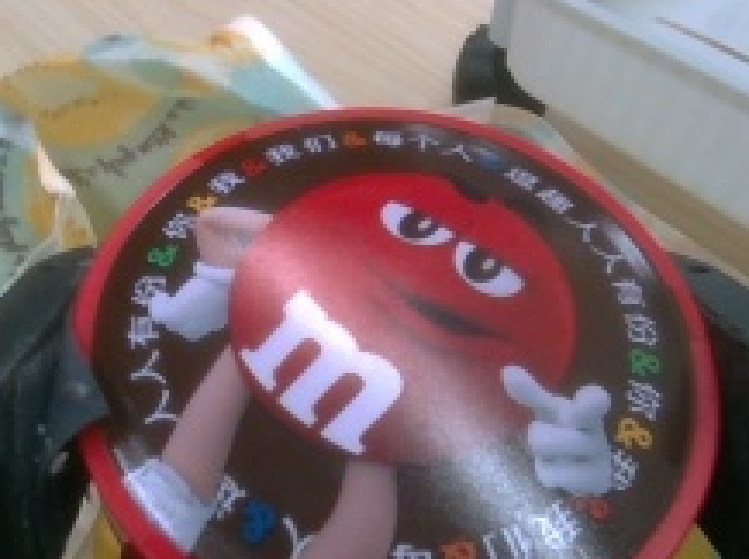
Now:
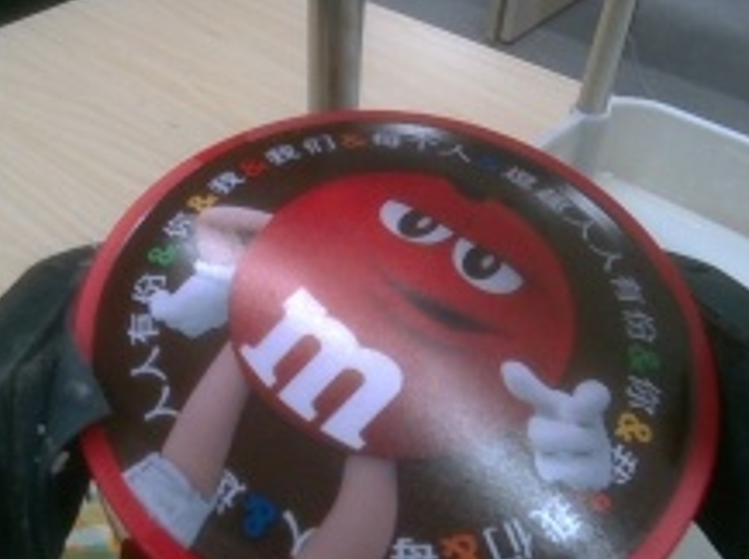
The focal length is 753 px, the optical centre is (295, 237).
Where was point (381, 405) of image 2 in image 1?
moved
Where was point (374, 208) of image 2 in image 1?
moved
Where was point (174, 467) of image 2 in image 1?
moved
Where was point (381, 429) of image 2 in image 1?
moved
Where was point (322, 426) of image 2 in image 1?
moved
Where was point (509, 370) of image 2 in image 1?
moved
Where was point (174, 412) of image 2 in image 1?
moved
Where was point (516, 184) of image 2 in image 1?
on the gripper
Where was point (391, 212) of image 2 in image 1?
moved
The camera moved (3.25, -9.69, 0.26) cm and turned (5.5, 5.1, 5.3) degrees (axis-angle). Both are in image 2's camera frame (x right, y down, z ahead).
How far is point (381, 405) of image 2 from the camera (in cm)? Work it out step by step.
Match in image 1: it moved, so can't triangulate
Estimated depth ≈ 7.2 cm
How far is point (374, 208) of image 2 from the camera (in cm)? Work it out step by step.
Match in image 1: it moved, so can't triangulate
Estimated depth ≈ 8.7 cm
